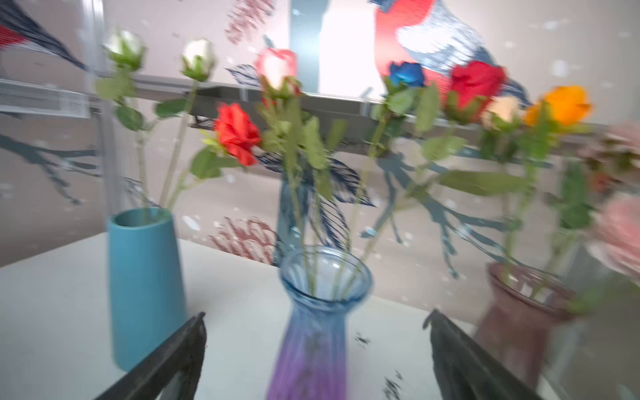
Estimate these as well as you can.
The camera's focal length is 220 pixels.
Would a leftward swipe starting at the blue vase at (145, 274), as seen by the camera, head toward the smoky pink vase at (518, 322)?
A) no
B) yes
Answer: A) no
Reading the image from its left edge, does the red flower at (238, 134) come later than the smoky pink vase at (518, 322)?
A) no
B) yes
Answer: A) no
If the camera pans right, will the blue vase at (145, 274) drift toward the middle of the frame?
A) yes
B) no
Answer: B) no
